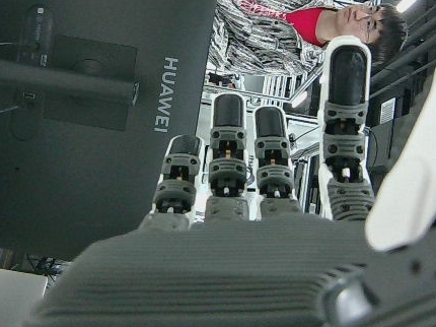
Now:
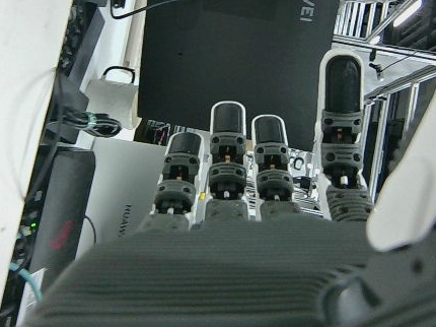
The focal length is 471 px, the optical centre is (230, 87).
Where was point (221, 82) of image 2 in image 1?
[66, 202]
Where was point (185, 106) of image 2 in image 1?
[24, 229]
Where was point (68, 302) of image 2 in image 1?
on the gripper
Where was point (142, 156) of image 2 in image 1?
out of view
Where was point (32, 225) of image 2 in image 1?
out of view
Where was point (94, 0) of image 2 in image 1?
out of view
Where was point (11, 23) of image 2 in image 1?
out of view
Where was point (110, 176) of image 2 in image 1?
out of view
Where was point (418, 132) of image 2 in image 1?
on the gripper
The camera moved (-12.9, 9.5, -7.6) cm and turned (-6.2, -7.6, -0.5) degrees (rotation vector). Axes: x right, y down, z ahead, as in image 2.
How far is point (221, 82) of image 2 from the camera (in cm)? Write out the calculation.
In image 1: (66, 202)
Lens distortion: small
With the camera's turn undone = (66, 202) rotated by (6.2, 7.6, 0.5) degrees = (135, 145)
Parallax in x = 135 − 221 = -86 px
Pixels from centre = 135 − 230 = -95 px
Depth = (focal length × move right − pixels from centre × move ahead) ÷ parallax = (471 × (-12.9) − (-95) × (-7.6)) ÷ (-86) = (-6075.9 − 722) ÷ (-86) = -6797.9 ÷ (-86) = 79.0 cm
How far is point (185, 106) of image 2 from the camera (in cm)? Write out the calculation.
In image 1: (24, 229)
Lens distortion: small
With the camera's turn undone = (24, 229) rotated by (6.2, 7.6, 0.5) degrees = (98, 168)
Parallax in x = 98 − 185 = -87 px
Pixels from centre = 98 − 230 = -132 px
Depth = (focal length × move right − pixels from centre × move ahead) ÷ parallax = (471 × (-12.9) − (-132) × (-7.6)) ÷ (-87) = (-6075.9 − 1003.2) ÷ (-87) = -7079.1 ÷ (-87) = 81.4 cm
